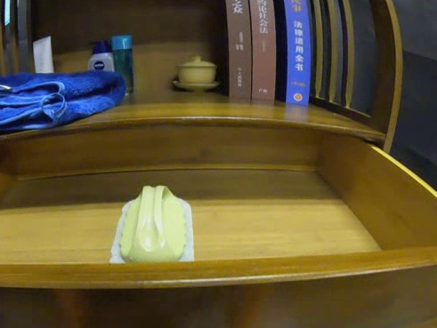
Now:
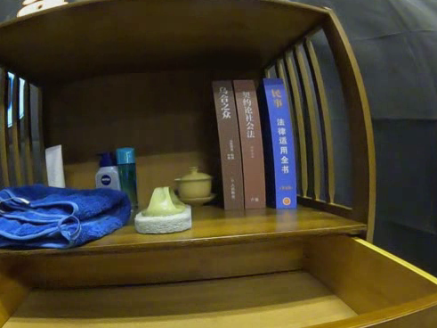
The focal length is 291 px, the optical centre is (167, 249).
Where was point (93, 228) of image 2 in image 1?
[80, 106]
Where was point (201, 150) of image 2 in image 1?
[207, 42]
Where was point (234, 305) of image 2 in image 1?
[235, 198]
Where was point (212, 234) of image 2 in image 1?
[214, 115]
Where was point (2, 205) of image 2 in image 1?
out of view
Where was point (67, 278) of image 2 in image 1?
[53, 169]
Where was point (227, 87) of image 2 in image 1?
out of view
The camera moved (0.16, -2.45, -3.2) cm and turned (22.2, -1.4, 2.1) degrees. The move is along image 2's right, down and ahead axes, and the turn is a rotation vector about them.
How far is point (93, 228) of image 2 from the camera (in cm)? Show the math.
Same point in image 1: (80, 106)
Lens distortion: too large to triangulate
Depth by eye ~ 33.8 cm
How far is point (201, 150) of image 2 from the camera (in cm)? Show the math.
Same point in image 1: (207, 42)
Lens distortion: too large to triangulate
Depth by eye ~ 61.4 cm
